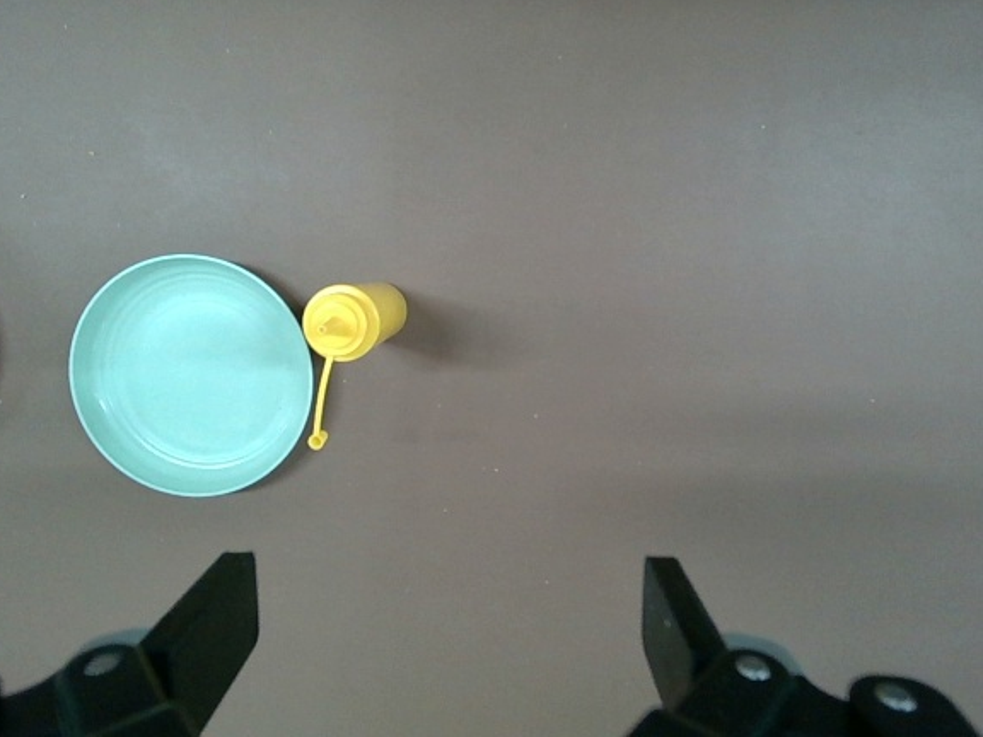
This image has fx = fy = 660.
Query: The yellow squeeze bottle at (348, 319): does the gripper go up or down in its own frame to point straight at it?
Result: up
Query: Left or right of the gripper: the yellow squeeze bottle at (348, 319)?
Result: left
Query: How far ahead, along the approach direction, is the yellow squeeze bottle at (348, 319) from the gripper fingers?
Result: 0.238 m
